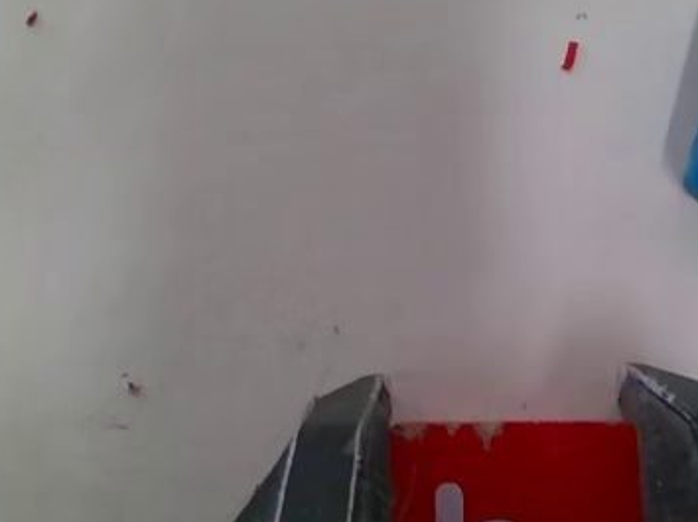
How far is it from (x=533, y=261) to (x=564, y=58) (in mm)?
32

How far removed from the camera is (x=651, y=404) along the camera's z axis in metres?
0.081

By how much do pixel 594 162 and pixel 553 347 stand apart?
2.8cm

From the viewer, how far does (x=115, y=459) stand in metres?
0.111

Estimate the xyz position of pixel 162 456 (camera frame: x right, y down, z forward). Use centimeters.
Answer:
(-2.6, 2.7, 11.1)

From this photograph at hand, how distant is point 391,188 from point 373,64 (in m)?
0.020

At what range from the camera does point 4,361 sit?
0.381 ft

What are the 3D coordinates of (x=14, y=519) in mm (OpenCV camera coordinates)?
(-46, 36, 109)

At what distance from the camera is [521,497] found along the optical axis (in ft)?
0.303

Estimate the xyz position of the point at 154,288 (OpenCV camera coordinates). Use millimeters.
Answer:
(-28, 4, 117)

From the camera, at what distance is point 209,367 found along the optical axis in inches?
4.47

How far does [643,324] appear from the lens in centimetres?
10.6

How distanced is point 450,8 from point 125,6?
5.1 cm

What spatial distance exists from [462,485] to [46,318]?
0.213ft

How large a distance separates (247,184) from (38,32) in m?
0.043

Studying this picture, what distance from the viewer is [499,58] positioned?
11.9cm

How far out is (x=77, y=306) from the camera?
0.118 m

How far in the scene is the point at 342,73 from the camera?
0.402ft
